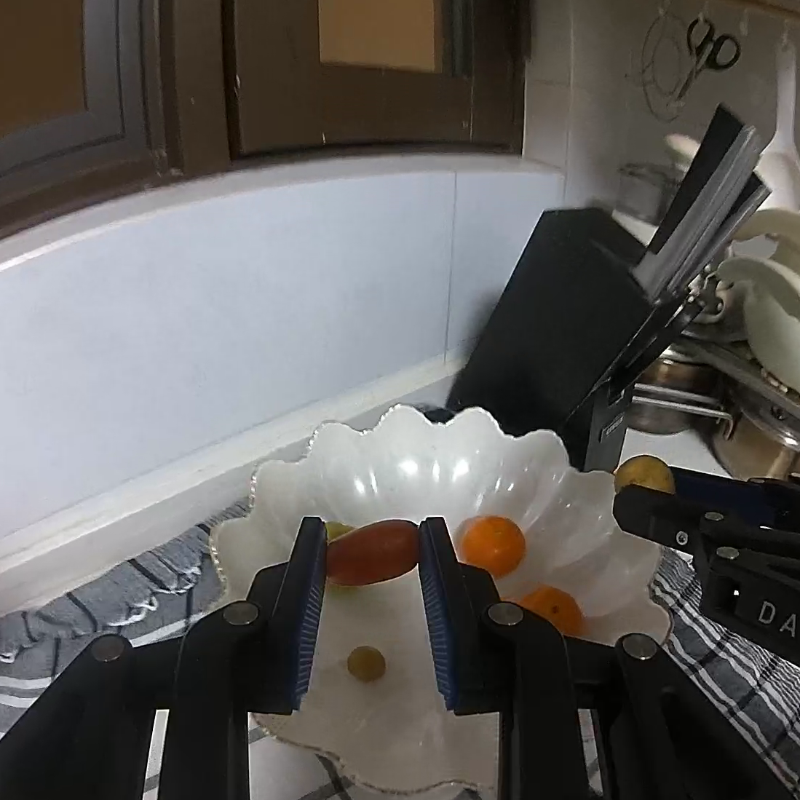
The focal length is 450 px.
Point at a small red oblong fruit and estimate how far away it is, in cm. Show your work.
Position in the image: (370, 553)
Edges: (365, 525), (378, 581)
Size in pixels = √((378 - 365)² + (581 - 525)²) = 57 px
Actual size ≈ 1.6 cm
Distance from the camera = focal length · actual size / size in pixels = 450 · 1.6 / 57 = 12.6 cm
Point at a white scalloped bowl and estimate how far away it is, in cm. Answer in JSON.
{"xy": [391, 734], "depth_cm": 20.5}
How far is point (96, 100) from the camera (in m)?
0.26
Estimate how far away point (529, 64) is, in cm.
38.4
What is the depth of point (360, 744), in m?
0.18
